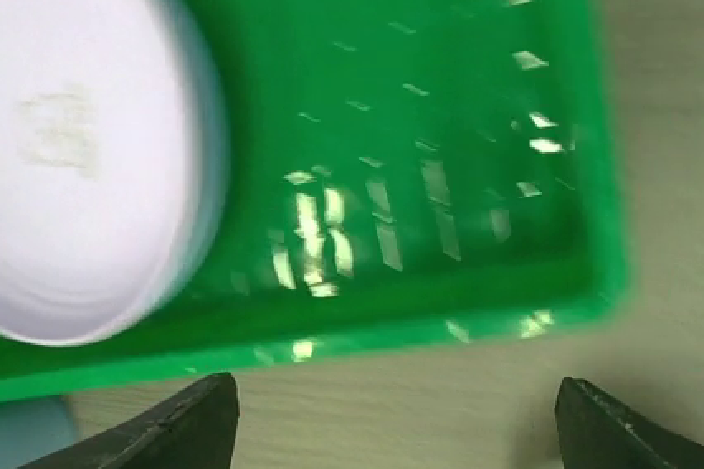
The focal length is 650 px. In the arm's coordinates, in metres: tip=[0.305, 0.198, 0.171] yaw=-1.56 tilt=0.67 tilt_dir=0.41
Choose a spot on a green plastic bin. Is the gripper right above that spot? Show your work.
Green plastic bin: at (423, 187)
Where the gripper would land: (493, 278)
Offset right in the picture ≈ -0.036 m
Offset up in the picture ≈ 0.036 m
Picture right, in the arm's axes = (cos(yaw), sin(yaw)) = (cos(-1.56), sin(-1.56)) = (0.011, -1.000)
Picture up, in the arm's axes = (-sin(yaw), cos(yaw)) = (1.000, 0.011)
Move = offset right × picture right + offset up × picture up = -0.036 × (0.011, -1.000) + 0.036 × (1.000, 0.011) = (0.036, 0.036) m
Goal = tip + move = (0.305, 0.198) + (0.036, 0.036) = (0.341, 0.234) m
Length of the move = √(0.036² + 0.036²) = 0.051 m
Lined up (within 0.02 m)? 0.051 ≥ 0.02, so no
